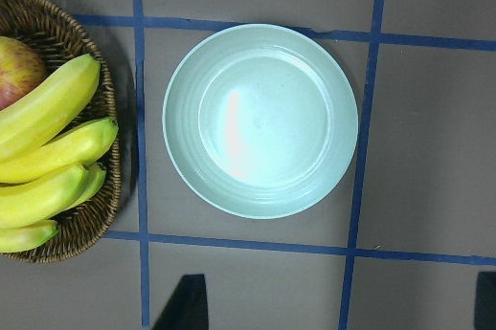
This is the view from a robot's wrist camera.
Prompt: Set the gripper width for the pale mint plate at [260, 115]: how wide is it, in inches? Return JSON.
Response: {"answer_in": 8}

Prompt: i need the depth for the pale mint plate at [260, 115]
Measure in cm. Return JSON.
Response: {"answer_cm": 47}

